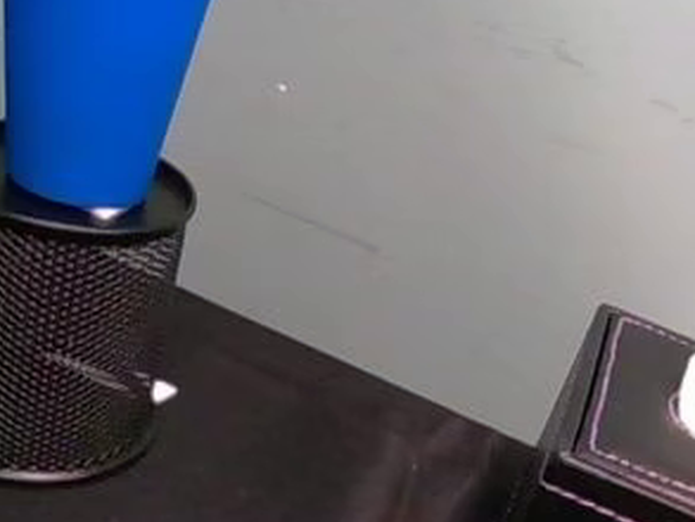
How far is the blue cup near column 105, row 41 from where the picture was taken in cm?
27
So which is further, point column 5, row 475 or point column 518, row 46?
point column 518, row 46
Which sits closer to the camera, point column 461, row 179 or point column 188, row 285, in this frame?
point column 461, row 179
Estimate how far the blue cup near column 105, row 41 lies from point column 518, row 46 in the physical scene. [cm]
42
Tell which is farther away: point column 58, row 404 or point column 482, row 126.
point column 482, row 126
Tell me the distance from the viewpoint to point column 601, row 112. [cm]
63
